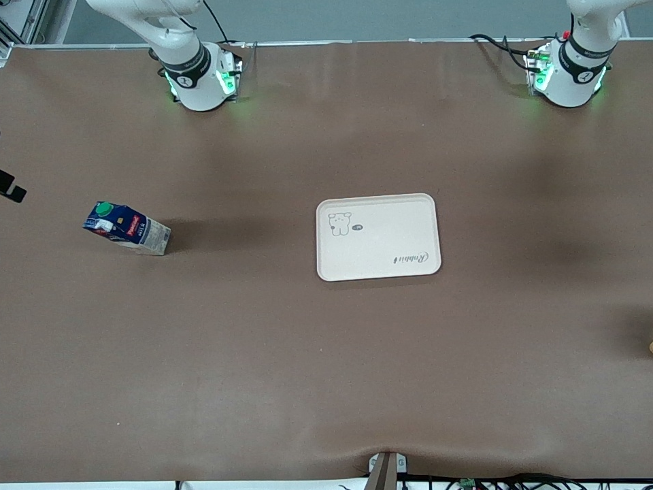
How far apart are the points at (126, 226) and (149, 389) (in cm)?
37.2
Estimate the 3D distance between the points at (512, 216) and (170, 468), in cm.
98.0
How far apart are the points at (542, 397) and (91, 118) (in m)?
1.409
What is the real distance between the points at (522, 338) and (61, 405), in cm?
105.7
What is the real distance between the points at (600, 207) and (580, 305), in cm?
26.8
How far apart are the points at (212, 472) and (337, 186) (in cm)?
72.2
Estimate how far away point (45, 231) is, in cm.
116.3
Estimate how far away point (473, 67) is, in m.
1.316
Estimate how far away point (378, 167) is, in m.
1.211
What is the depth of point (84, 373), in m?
1.035
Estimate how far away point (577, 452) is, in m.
0.953
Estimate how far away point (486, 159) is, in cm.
121.3
